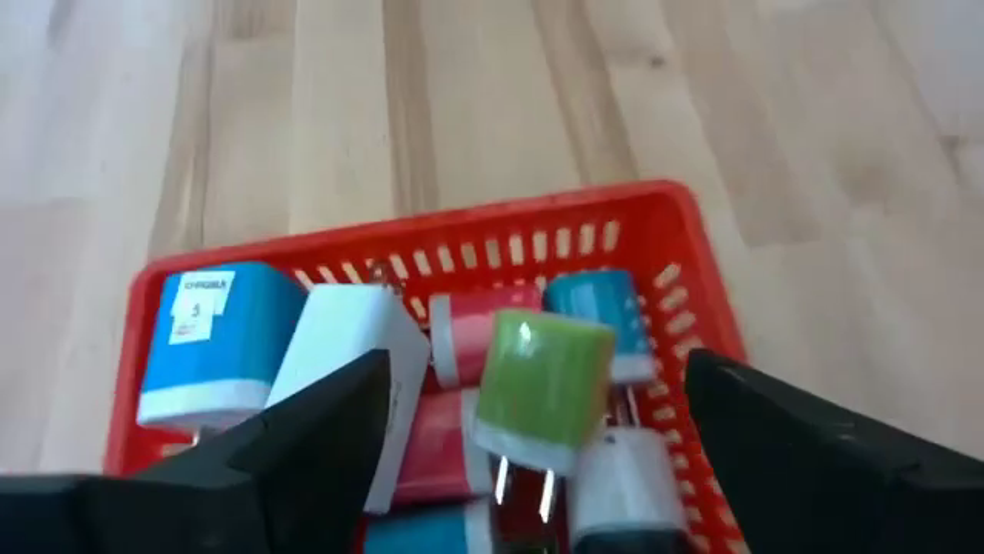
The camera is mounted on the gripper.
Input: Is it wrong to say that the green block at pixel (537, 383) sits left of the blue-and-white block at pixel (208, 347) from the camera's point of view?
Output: Yes
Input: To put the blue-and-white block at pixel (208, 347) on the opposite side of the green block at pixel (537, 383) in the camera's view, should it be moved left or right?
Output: Right
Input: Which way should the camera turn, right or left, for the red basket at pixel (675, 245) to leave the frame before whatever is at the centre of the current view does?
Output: Left
